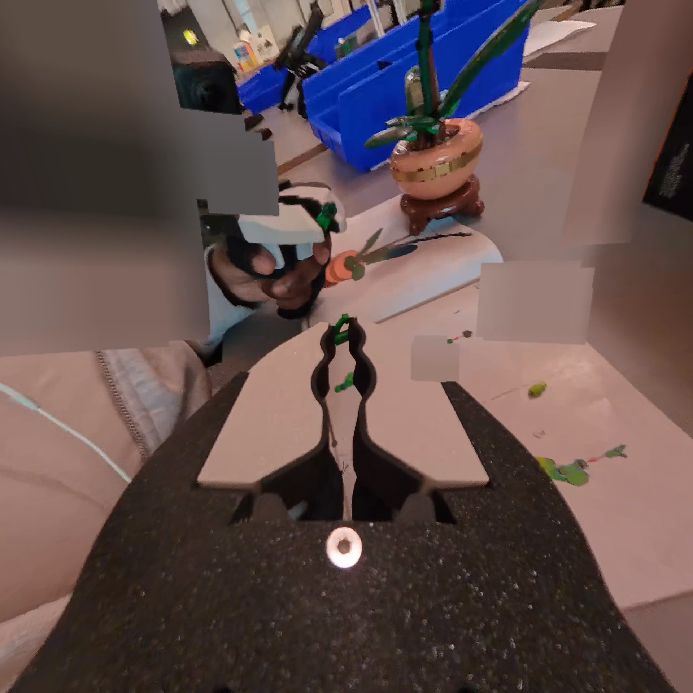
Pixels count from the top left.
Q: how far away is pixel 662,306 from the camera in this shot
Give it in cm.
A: It's 17.4 centimeters away.
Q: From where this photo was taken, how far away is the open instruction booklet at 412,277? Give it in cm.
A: I'd estimate 26.2 centimeters.
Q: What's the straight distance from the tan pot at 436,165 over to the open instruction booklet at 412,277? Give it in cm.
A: I get 9.4 centimeters.
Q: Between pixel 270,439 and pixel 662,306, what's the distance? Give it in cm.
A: About 23.7 centimeters, straight-line.
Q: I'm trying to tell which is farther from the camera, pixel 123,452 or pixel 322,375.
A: Pixel 123,452 is further.
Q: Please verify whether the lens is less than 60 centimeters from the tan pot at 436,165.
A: Yes
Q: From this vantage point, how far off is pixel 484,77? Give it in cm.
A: Its depth is about 40.5 centimeters.
